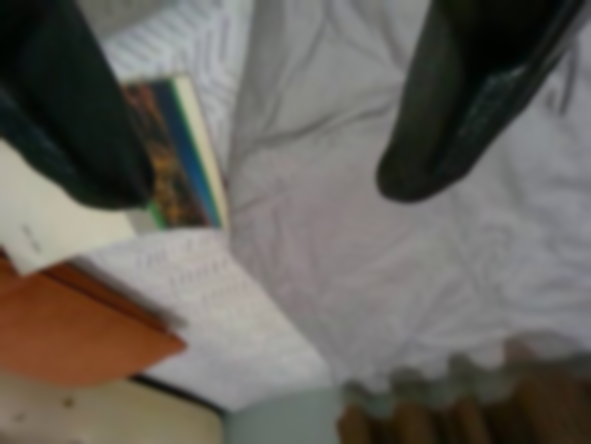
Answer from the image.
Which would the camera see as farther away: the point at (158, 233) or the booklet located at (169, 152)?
I'd go with the point at (158, 233).

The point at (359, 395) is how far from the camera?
Estimated at 38.3 inches.

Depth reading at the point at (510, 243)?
About 22.3 inches from the camera.

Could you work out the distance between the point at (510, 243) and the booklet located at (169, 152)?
Just about 19.9 inches.

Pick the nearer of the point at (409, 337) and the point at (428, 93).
Should be the point at (428, 93).

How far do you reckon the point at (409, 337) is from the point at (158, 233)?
The distance is about 21.6 inches.

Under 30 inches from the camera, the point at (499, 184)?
Yes.

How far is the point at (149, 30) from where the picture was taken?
The point at (149, 30) sits about 13.5 inches away.

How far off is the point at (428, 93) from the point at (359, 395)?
I get 40.6 inches.

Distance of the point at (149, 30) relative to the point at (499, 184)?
Roughly 17.0 inches in a straight line.

